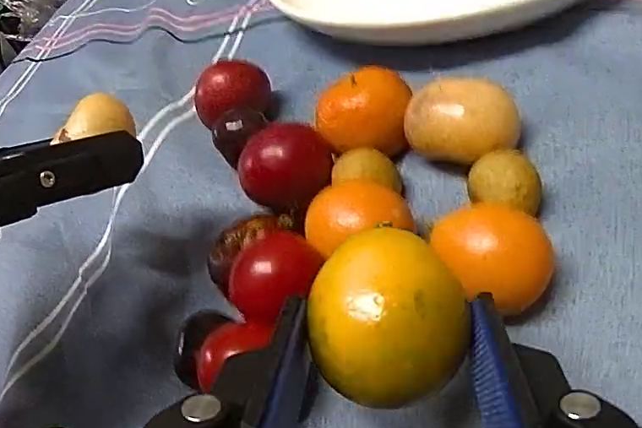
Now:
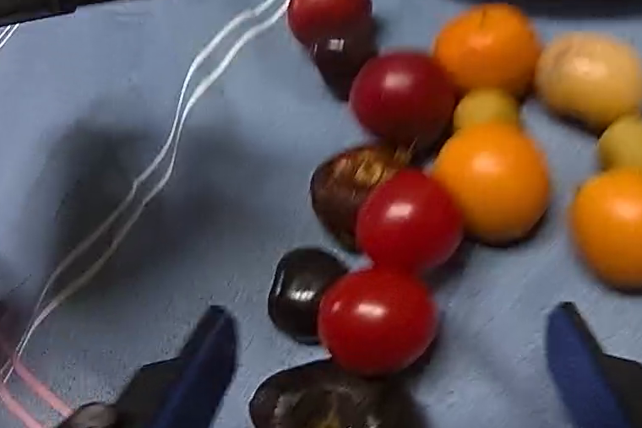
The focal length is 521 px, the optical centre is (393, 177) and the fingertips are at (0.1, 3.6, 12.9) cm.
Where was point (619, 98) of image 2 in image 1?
[481, 134]
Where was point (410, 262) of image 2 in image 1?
[272, 312]
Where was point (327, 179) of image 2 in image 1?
[219, 250]
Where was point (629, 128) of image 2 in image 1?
[492, 162]
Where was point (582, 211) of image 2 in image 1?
[439, 249]
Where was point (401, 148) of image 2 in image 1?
[283, 214]
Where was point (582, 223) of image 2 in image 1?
[442, 260]
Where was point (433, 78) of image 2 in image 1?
[309, 144]
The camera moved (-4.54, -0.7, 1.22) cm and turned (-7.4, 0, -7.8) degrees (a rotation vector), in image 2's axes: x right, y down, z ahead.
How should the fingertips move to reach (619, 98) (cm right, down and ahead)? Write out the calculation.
Match in image 1: (481, 134)
Lens distortion: too large to triangulate
Depth by eye ~ 17.5 cm
Right of the camera ~ 8.2 cm
Down from the camera ~ -2.9 cm
Offset = (right, down, depth) - fingertips = (8.2, -2.9, 17.5) - (0.1, 3.6, 12.9) = (8.1, -6.5, 4.6) cm
Would closing now pinch that exact spot? no
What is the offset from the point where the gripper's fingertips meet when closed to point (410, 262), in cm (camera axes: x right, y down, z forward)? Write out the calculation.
Match in image 1: (272, 312)
Lens distortion: small
Without the rotation = (272, 312) rotated by (7.4, 0, 7.8) degrees = (262, 225)
Disparity in x = 262 - 410 = -148 px
Pixels from centre = 262 - 393 = -131 px
Depth = (focal length * move right - pixels from centre * move ahead) / disparity = (521 * (-4.54) - (-131) * 1.22) / (-148) = (-2365.34 - (-159.82)) / (-148) = -2205.52 / (-148) = 14.9 cm
Right of the camera = (x - centre x) * depth / focal length = (410 - 393) * 14.9 / 521 = 0.5 cm
Down from the camera = (y - centre y) * depth / focal length = (262 - 177) * 14.9 / 521 = 2.4 cm
Offset = (right, down, depth) - fingertips = (0.5, 2.4, 14.9) - (0.1, 3.6, 12.9) = (0.4, -1.2, 2.0) cm
Would closing now pinch that exact spot? no
